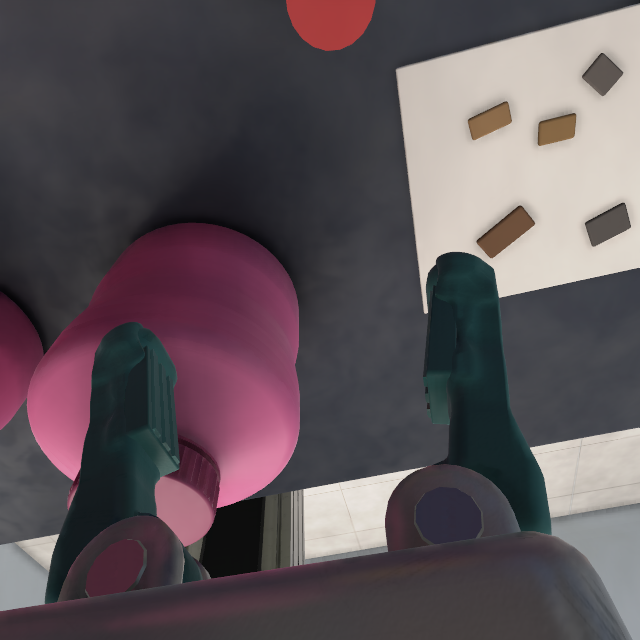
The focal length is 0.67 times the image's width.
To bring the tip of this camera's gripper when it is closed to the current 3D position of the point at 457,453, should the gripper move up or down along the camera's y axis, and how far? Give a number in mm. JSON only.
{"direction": "down", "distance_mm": 22}

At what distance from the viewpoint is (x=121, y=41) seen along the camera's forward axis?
19.3 centimetres

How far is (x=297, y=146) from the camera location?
0.221m

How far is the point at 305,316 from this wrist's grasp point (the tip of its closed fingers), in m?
0.156

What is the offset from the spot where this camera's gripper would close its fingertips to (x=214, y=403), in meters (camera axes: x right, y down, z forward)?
(-0.032, 0.031, 0.040)

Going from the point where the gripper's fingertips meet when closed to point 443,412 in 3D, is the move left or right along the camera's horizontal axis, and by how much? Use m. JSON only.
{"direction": "right", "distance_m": 0.033}

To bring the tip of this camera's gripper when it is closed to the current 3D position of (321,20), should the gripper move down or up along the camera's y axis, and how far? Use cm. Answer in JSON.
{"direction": "up", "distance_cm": 8.1}

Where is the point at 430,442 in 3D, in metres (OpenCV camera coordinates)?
(0.088, 0.098, 0.351)

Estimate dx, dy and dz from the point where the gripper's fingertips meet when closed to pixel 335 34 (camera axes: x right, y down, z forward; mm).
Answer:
(12, -79, -1)

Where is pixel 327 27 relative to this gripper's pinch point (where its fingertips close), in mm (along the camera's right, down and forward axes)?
(9, -80, -2)

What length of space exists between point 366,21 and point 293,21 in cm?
2.0

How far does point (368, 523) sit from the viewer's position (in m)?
1.826

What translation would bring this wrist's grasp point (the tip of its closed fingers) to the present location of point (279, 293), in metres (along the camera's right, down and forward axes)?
(-0.013, -0.013, 0.100)

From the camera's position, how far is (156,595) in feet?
0.158

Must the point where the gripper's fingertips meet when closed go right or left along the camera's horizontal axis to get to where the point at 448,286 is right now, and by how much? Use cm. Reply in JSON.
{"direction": "right", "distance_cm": 3.7}

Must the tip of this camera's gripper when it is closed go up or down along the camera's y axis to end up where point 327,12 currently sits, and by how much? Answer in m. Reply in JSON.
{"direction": "up", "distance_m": 0.083}

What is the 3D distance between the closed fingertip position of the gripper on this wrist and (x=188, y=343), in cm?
5.3

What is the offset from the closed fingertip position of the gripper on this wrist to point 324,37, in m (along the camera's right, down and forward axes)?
(0.009, -0.078, -0.001)
